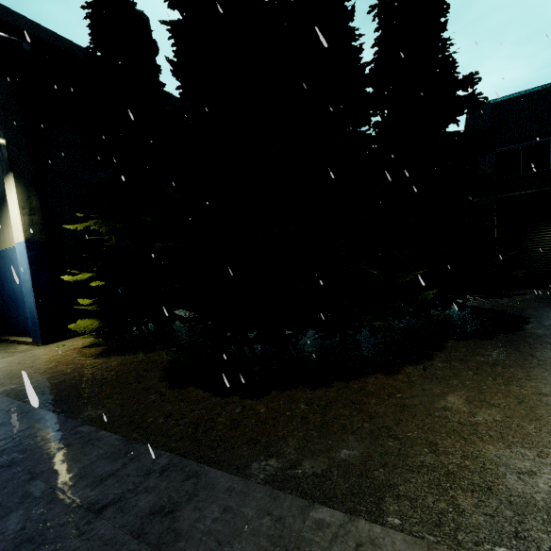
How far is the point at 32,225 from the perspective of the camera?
48.4 feet

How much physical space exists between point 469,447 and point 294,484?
2.69 meters

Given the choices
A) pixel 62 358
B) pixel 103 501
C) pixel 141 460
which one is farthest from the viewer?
pixel 62 358

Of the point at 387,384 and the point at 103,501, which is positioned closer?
the point at 103,501

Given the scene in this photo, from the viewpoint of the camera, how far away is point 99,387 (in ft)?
27.5

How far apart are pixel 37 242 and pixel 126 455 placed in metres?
14.5

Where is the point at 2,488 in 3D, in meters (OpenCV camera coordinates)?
(-4.07, 3.17, 4.31)

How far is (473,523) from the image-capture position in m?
3.30

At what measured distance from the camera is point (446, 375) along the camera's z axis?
7.05 meters

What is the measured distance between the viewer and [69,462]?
4.78m

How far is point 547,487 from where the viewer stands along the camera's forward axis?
12.1 feet

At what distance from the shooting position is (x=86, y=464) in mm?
4691

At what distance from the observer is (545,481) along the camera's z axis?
377cm

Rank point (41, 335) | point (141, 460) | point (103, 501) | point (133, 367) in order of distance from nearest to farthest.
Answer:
point (103, 501)
point (141, 460)
point (133, 367)
point (41, 335)

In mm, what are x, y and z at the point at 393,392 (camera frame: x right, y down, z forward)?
(2516, 2512, 6427)

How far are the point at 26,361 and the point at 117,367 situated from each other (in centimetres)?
515

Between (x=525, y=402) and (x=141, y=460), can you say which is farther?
(x=525, y=402)

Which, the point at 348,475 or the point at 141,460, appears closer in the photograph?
the point at 348,475

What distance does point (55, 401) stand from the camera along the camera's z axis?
7.69 meters

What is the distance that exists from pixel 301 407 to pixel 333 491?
2298mm

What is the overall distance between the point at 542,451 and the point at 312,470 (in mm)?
3267

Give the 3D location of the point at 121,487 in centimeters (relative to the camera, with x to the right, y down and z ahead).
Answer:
(-217, 298, 411)

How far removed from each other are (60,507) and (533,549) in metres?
5.47
